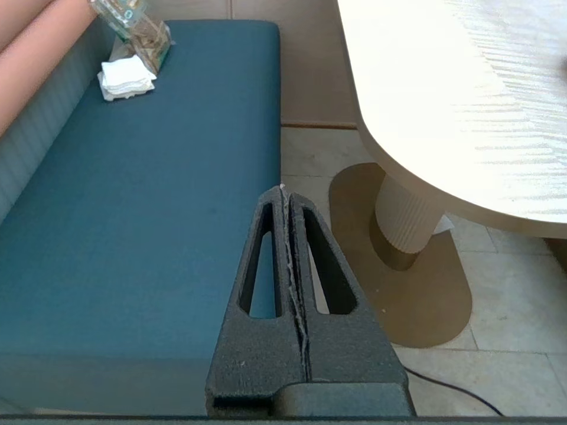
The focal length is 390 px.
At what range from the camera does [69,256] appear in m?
0.611

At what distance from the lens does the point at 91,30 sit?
3.177ft

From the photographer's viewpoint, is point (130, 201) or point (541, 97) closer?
point (541, 97)

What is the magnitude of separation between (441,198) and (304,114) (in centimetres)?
138.2

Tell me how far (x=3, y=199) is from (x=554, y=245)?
156.0cm

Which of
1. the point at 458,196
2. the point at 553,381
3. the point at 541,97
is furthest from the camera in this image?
the point at 553,381

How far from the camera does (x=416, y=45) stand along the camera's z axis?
57.4 cm

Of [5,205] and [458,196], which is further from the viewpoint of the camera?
[5,205]

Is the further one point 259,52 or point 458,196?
point 259,52

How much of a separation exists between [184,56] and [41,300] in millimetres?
809

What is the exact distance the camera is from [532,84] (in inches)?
20.23

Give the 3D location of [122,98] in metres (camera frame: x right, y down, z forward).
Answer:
(-0.406, -0.287, 0.943)

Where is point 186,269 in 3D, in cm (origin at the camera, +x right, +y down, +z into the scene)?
(-15.7, 9.2, 61.2)

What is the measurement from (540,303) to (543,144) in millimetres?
967

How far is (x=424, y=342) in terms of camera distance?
1.045m

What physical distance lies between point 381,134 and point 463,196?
10.4 cm

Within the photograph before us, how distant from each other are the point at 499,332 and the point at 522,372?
0.111 m

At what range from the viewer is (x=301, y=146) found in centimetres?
162.6

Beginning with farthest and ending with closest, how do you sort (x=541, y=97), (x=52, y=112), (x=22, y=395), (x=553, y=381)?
(x=553, y=381), (x=52, y=112), (x=22, y=395), (x=541, y=97)

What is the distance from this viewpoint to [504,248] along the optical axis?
132.6cm

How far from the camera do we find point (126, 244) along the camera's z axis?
25.05 inches

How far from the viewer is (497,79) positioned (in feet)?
1.701

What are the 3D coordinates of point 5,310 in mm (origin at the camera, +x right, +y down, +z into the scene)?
(-418, 147, 539)
